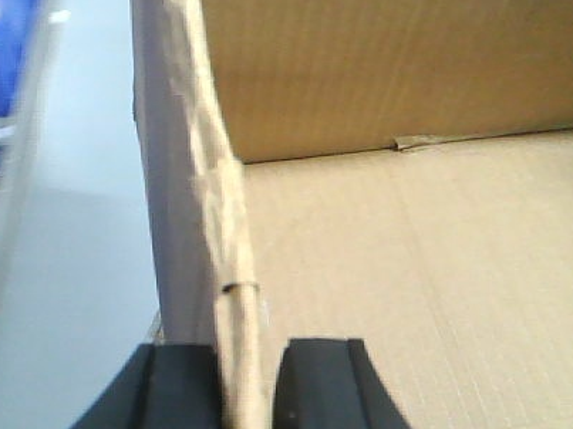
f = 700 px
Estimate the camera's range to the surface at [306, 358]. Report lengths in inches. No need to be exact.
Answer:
Depth: 4 inches.
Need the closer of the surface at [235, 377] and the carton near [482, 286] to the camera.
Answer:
the surface at [235, 377]
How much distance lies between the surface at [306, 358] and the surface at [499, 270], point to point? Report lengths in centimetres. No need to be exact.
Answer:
roughly 26 centimetres
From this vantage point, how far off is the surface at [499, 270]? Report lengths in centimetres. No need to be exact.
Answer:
It's 33 centimetres away.
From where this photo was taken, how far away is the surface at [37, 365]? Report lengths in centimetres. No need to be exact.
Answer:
Its depth is about 127 centimetres.
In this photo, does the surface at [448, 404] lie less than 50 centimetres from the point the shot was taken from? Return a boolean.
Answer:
true
